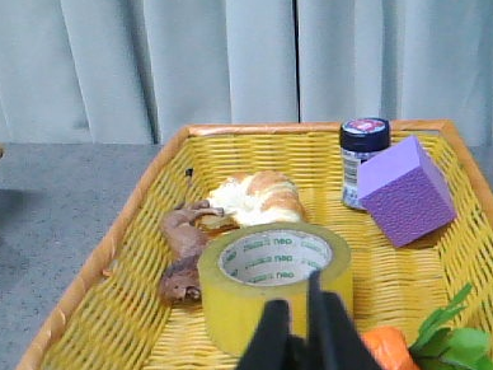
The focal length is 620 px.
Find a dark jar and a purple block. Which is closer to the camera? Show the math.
Dark jar: pixel (358, 158), depth ≈ 57.8 cm
Purple block: pixel (407, 192), depth ≈ 51.1 cm
Compare the depths: 51.1 < 57.8
Answer: purple block
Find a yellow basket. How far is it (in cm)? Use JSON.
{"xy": [81, 304], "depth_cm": 39.7}
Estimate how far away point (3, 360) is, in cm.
44.4
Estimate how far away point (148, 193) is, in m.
0.538
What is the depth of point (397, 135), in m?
0.641
